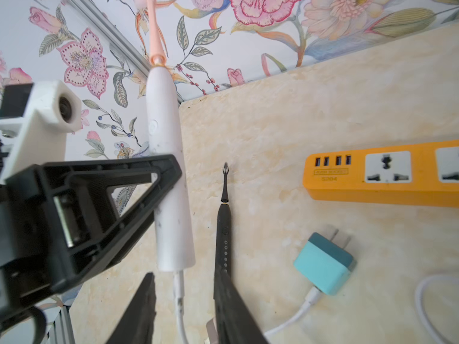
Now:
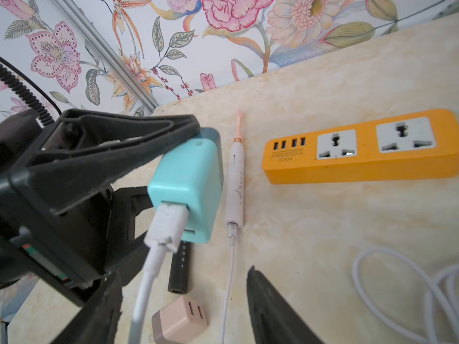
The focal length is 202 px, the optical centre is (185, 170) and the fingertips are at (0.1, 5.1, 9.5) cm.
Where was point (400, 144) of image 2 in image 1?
out of view
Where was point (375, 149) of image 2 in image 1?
[434, 177]
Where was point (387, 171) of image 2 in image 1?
[446, 200]
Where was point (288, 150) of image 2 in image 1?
[332, 169]
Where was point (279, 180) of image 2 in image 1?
[321, 197]
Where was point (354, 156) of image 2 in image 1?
[409, 183]
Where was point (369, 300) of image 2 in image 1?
[434, 333]
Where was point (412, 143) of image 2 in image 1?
out of view
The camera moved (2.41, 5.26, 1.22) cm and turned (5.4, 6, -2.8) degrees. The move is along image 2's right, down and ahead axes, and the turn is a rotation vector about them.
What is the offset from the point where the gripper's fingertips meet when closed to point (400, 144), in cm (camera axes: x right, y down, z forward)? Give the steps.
In image 1: out of view, so can't triangulate
Depth: about 18.0 cm
Right of the camera: about 19.2 cm
Down from the camera: about -2.1 cm
Offset = (right, down, depth) - fingertips = (19.2, -2.1, 18.0) - (0.1, 5.1, 9.5) = (19.1, -7.2, 8.5) cm
Would the fingertips close on that exact spot? no
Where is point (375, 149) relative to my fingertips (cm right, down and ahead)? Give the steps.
In image 1: (434, 177)
Lens distortion: small
Without the rotation = (434, 177) rotated by (-5.4, -6, 2.8) degrees = (388, 205)
Parallax in y = 205 - 149 = 56 px
Pixels from centre = 205 - 170 = 35 px
Depth = (focal length * move down - pixels from centre * move ahead) / parallax = (202 * 5.26 - 35 * 1.22) / 56 = (1062.52 - 42.7) / 56 = 1019.82 / 56 = 18.2 cm
Right of the camera = (x - centre x) * depth / focal length = (375 - 185) * 18.2 / 202 = 17.1 cm
Down from the camera = (y - centre y) * depth / focal length = (149 - 170) * 18.2 / 202 = -1.9 cm
Offset = (right, down, depth) - fingertips = (17.1, -1.9, 18.2) - (0.1, 5.1, 9.5) = (17.0, -7.0, 8.7) cm
Would the fingertips close on that exact spot? no
